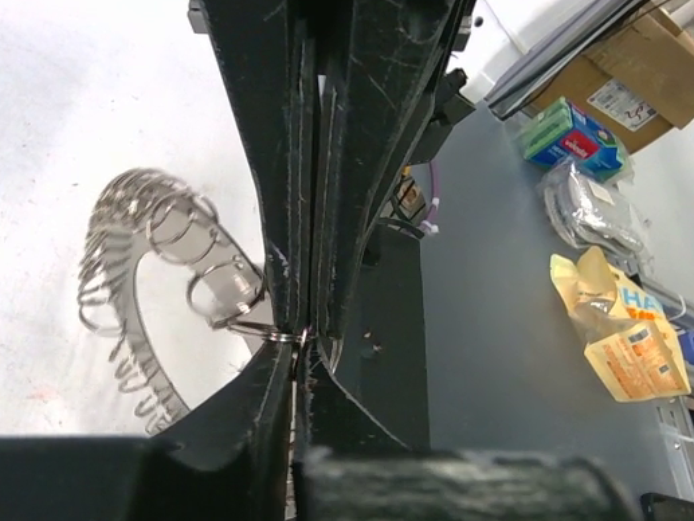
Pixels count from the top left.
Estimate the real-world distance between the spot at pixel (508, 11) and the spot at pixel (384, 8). 32.2 cm
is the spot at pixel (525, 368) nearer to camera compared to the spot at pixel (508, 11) No
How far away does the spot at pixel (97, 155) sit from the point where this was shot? 37.3 cm
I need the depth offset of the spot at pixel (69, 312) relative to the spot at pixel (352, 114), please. 20.4 cm
